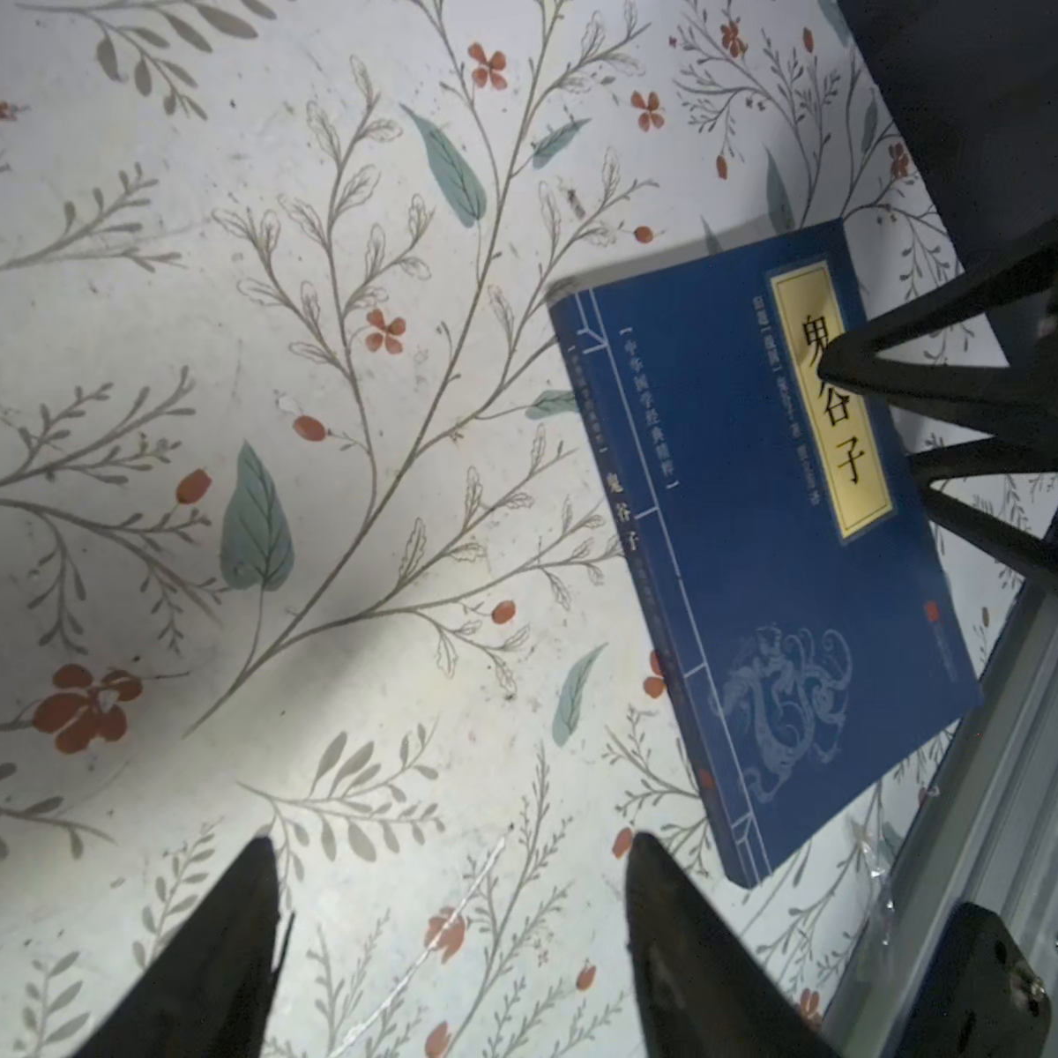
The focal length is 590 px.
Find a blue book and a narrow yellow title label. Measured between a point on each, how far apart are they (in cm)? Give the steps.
Blue book: at (762, 494), depth ≈ 19.8 cm
Narrow yellow title label: at (803, 292), depth ≈ 21.3 cm
Difference across the image ≈ 7.2 cm
Depth difference = 21.3 - 19.8 = 1.5 cm
Straight-line distance = sqrt(difference across the image^2 + depth difference^2) = sqrt(7.2^2 + 1.5^2) = 7.4 cm
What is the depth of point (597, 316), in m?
0.177
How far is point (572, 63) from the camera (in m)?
0.191
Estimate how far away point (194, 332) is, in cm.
14.0
